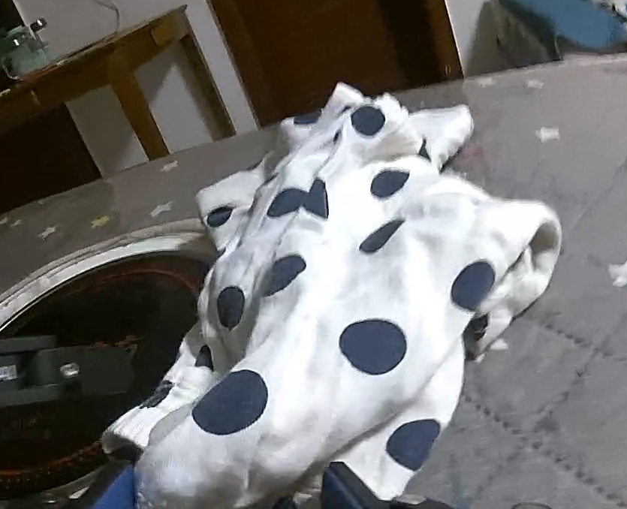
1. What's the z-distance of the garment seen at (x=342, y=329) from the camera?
6.6 inches, roughly.
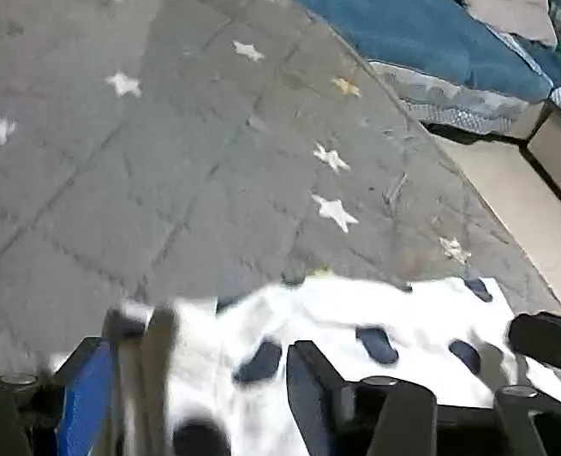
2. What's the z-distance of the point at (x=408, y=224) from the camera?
15.4 inches, roughly.
